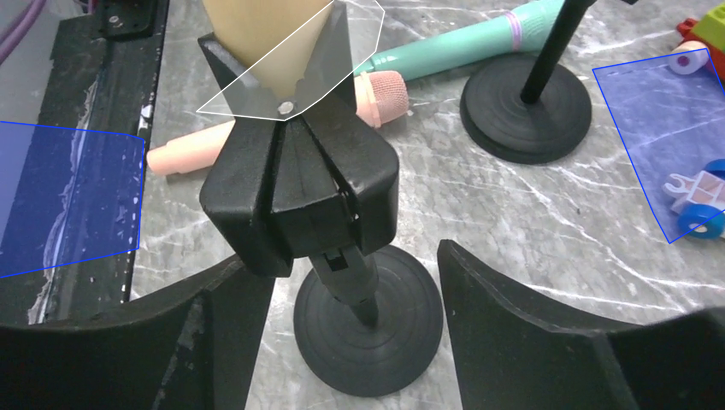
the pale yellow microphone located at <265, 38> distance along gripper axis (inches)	0.4
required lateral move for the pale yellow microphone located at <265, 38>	left
